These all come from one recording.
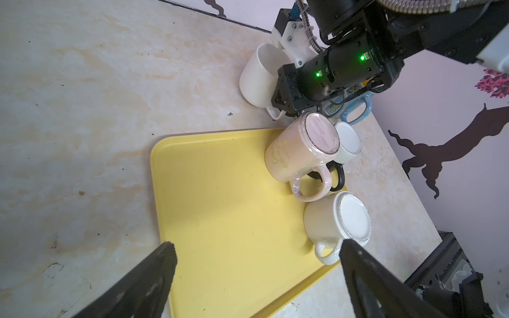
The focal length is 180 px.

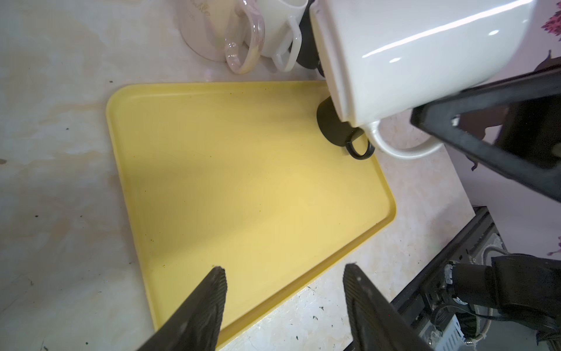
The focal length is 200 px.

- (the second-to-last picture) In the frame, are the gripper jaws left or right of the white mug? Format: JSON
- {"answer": "left"}
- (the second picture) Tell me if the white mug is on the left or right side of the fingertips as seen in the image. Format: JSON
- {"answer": "right"}
